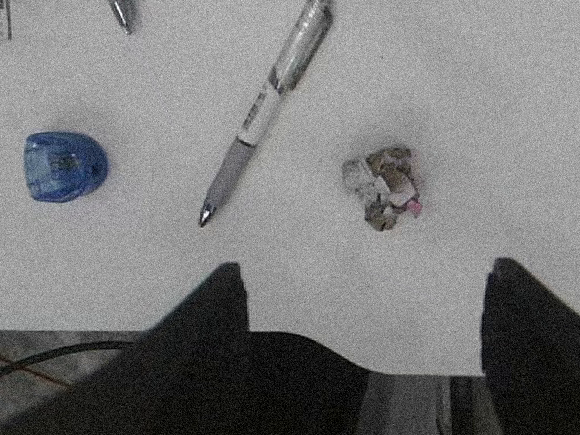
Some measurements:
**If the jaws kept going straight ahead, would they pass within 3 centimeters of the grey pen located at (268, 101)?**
No.

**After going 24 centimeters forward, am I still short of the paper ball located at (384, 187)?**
No.

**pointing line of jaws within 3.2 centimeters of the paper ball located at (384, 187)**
No.

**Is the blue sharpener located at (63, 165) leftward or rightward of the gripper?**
Left, I think.

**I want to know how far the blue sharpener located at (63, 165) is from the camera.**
I'd say 30.2 centimeters.

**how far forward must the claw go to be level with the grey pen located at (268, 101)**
17.4 centimeters ahead.

